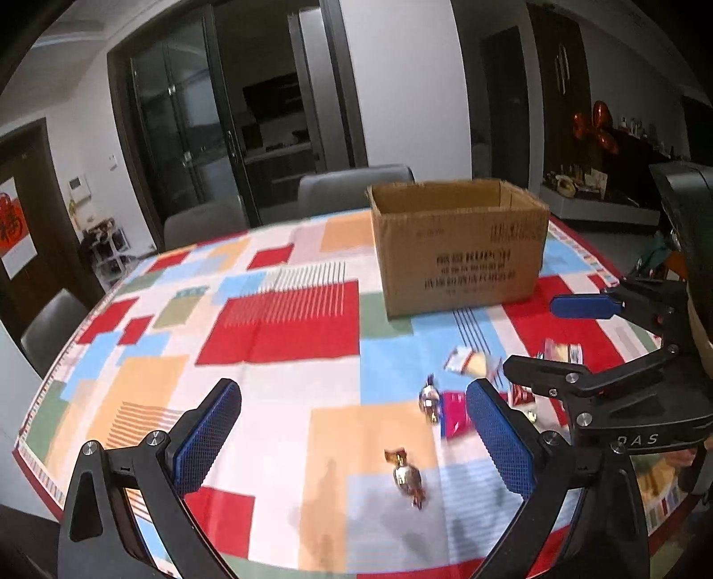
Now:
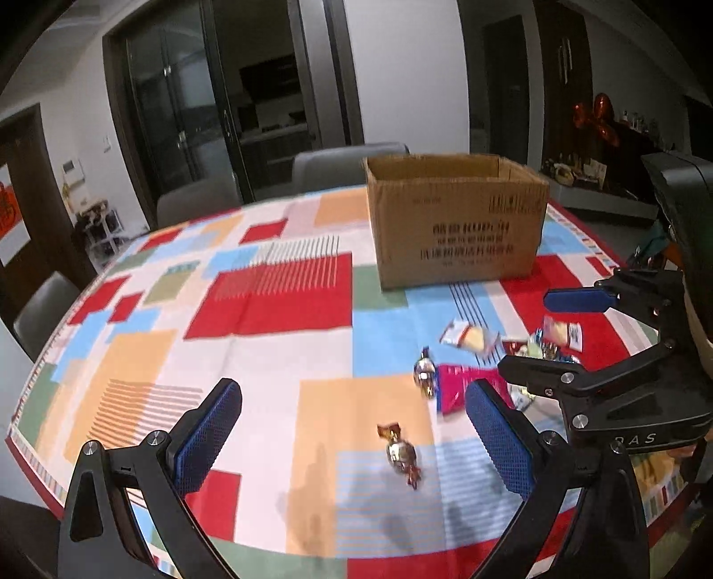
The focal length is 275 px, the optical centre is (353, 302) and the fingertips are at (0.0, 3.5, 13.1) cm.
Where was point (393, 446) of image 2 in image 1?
[399, 470]
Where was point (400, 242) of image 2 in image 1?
[405, 273]
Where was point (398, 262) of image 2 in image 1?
[403, 292]
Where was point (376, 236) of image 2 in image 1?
[381, 266]
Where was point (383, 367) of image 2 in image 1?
[390, 395]
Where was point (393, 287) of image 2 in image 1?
[399, 315]
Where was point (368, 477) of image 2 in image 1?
[375, 499]
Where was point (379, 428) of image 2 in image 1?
[386, 453]
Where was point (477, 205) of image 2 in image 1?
[478, 234]
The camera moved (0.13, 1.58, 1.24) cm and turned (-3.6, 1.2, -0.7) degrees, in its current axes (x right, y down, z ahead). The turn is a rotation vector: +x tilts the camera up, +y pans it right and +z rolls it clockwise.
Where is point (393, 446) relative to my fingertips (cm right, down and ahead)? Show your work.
Match in image 1: (399, 470)
Lens distortion: too large to triangulate
Depth: about 20.3 cm
Right of the camera: about 3.3 cm
Down from the camera: about 11.9 cm
From the fingertips = (right, down, depth) - fingertips = (3.3, 11.9, 20.3) - (0.0, 3.5, 13.1) = (3.3, 8.4, 7.2) cm
Would the fingertips close on that exact spot? no
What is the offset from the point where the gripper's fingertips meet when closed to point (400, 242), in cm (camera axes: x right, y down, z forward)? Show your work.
Match in image 1: (405, 273)
Lens distortion: too large to triangulate
Depth: about 31.7 cm
Right of the camera: about 5.6 cm
Down from the camera: about -7.2 cm
From the fingertips = (right, down, depth) - fingertips = (5.6, -7.2, 31.7) - (0.0, 3.5, 13.1) = (5.6, -10.7, 18.6) cm
Would the fingertips close on that exact spot? no
